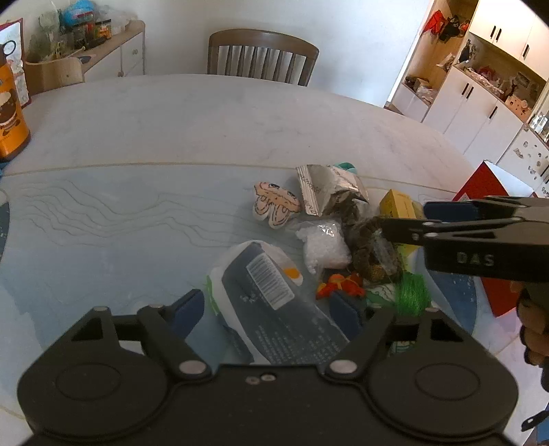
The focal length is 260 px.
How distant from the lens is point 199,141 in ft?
1.036

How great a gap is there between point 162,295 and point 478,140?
2.497 m

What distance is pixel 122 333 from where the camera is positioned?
83 mm

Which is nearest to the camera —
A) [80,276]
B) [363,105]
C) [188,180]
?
[80,276]

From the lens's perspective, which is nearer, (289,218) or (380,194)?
(289,218)

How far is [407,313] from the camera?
180 mm

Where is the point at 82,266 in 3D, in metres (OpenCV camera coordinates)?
(-0.172, 0.029, 0.186)

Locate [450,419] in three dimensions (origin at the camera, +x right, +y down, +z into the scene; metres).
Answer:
(0.038, 0.039, 0.034)

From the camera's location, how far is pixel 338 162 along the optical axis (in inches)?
13.80

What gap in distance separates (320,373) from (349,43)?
134.5 cm

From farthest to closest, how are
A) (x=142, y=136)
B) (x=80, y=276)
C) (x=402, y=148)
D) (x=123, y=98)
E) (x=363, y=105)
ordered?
1. (x=363, y=105)
2. (x=402, y=148)
3. (x=123, y=98)
4. (x=142, y=136)
5. (x=80, y=276)

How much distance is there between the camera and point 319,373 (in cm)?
5.8

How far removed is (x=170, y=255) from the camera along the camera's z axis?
0.215 m

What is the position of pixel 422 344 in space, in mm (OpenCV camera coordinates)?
(47, 34, 64)

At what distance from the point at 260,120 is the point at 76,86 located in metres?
0.449

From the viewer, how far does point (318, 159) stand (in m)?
0.344

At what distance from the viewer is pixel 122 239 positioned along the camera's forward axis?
8.33 inches

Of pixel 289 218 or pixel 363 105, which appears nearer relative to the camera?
pixel 289 218

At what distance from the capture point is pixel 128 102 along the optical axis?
352mm

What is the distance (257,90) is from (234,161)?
0.237 metres

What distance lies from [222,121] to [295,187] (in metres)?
0.163

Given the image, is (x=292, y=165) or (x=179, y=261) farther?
(x=292, y=165)

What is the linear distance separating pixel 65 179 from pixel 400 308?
382 millimetres
